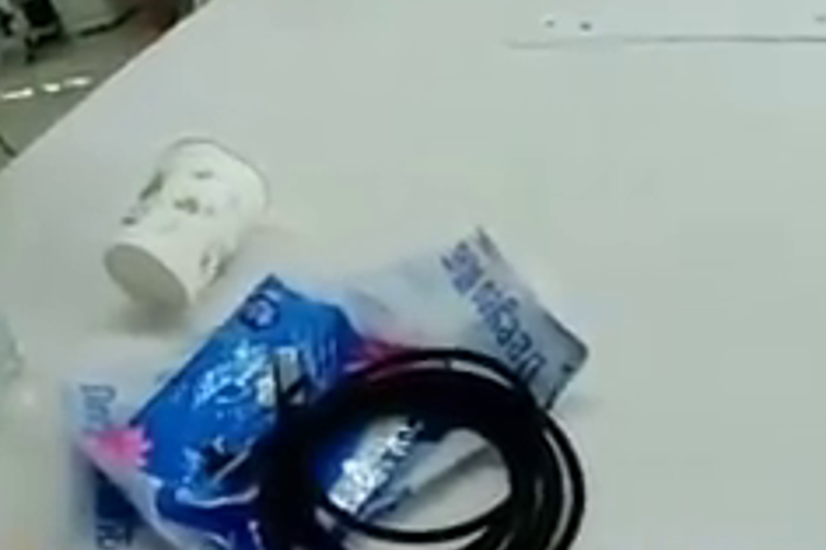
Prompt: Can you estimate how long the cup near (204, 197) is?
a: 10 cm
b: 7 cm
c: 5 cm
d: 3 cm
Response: a

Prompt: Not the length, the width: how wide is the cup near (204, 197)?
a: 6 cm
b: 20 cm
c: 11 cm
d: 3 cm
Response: a

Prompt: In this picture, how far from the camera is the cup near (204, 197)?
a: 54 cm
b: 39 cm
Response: b

